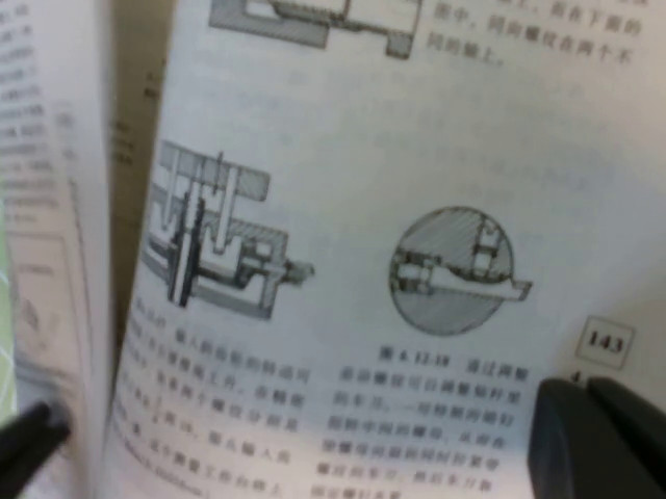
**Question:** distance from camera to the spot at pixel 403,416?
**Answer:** 120 millimetres.

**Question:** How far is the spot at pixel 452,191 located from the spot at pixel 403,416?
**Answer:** 43 millimetres.

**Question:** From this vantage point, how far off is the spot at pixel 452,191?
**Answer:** 113 millimetres.

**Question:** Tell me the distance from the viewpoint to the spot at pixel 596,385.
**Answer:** 114 millimetres.

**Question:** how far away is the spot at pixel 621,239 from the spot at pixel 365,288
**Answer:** 47 millimetres.

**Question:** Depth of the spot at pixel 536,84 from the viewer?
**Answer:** 110 millimetres.

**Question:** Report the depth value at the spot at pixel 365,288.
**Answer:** 116 millimetres.

